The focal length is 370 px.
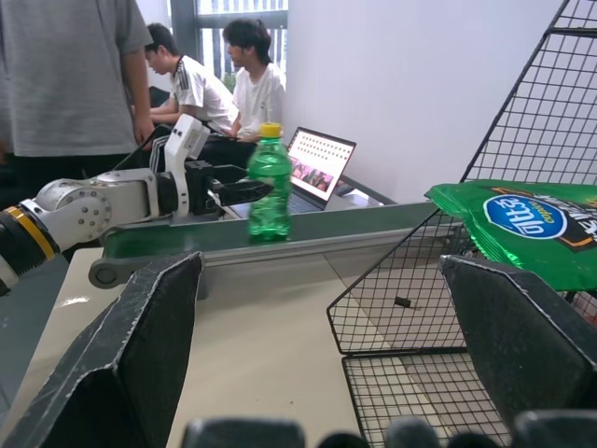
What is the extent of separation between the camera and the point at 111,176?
15.04 inches

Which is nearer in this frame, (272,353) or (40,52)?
(272,353)

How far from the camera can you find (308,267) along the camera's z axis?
558 millimetres

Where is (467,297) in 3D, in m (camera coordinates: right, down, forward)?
(0.042, 0.018, 0.089)

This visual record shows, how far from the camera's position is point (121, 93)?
1.046m

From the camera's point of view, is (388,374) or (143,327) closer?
(143,327)

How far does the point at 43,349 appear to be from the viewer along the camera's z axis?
39.3cm

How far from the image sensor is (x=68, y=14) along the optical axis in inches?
37.11

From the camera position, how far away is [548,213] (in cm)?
23.0

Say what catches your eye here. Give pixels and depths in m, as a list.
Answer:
- open laptop (318, 163): 1.153 m

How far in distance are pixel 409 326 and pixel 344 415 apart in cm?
15.8

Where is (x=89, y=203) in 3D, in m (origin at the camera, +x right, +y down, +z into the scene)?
(-0.195, -0.020, 0.347)

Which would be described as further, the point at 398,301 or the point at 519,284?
the point at 398,301

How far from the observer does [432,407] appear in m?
0.353

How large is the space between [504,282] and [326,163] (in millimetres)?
1067

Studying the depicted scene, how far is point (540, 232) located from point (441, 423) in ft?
0.716

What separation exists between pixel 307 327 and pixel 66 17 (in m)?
1.029

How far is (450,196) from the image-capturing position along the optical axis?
264 millimetres
